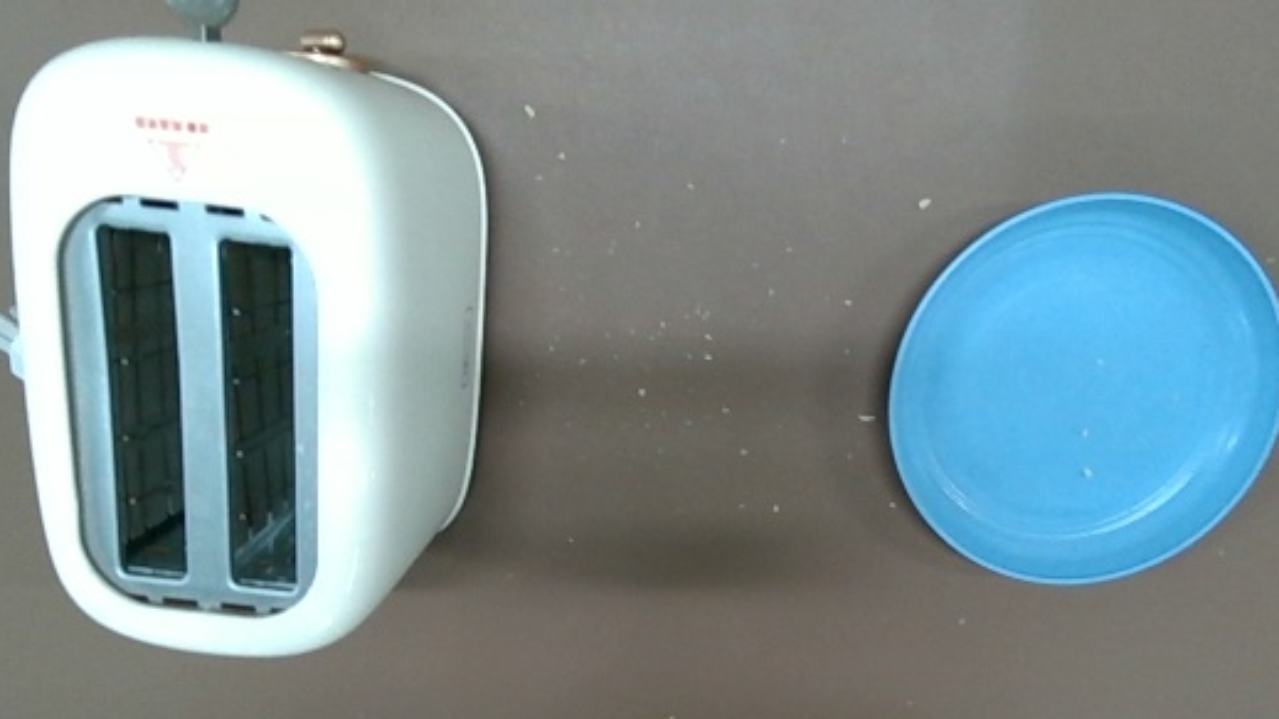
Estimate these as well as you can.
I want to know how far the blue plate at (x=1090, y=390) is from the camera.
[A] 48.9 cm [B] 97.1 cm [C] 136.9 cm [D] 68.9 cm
A
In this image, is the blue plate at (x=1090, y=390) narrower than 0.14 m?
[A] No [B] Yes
A
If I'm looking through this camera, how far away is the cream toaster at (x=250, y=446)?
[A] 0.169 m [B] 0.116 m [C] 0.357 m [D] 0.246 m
C
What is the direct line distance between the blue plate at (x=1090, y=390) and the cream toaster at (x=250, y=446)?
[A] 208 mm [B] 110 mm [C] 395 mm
C
